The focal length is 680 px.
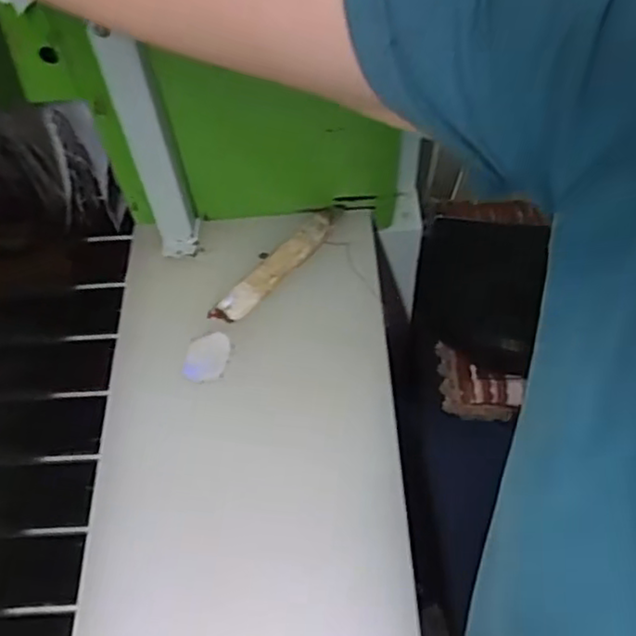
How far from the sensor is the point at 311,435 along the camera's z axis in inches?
21.77

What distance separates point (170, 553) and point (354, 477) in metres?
0.153

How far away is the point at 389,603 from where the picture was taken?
0.520 metres

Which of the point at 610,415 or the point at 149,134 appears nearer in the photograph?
the point at 610,415

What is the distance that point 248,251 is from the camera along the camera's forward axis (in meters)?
0.658

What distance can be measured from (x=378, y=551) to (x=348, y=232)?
292 millimetres

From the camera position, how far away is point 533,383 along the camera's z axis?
1.013ft

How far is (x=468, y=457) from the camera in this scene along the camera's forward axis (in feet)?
2.307

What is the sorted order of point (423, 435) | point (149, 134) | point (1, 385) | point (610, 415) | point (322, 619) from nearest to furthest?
1. point (610, 415)
2. point (322, 619)
3. point (149, 134)
4. point (1, 385)
5. point (423, 435)

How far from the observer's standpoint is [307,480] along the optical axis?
54.2cm

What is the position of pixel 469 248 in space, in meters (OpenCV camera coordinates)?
(0.202, -0.092, 0.906)

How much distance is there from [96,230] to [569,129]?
0.583 metres

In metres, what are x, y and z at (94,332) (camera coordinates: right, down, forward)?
(-0.227, 0.015, 0.690)

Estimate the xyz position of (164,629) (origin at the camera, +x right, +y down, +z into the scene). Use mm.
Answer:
(-111, 226, 491)

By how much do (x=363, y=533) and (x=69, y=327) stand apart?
0.365 metres

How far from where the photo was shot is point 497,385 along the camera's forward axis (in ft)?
2.660

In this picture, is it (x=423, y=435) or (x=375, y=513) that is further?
(x=423, y=435)

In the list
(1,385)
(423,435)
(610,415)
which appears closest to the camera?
(610,415)

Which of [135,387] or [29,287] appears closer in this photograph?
[135,387]

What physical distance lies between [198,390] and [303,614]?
0.633 ft

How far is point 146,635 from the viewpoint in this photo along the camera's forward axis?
48.8 centimetres

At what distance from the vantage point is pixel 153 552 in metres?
0.509

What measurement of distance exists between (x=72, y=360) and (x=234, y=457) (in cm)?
23.5
